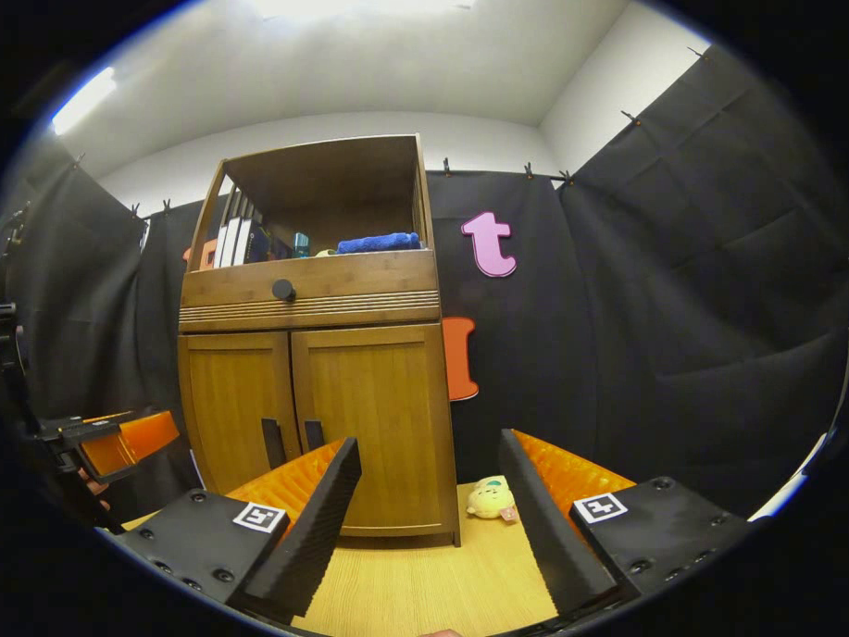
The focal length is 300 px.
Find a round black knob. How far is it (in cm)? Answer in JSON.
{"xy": [284, 291], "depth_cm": 51.4}
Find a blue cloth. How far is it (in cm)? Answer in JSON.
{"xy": [404, 240], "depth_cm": 61.4}
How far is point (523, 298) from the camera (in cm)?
102.0
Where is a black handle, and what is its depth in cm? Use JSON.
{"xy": [272, 434], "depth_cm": 46.8}
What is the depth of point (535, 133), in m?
2.252
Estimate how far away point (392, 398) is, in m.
0.514
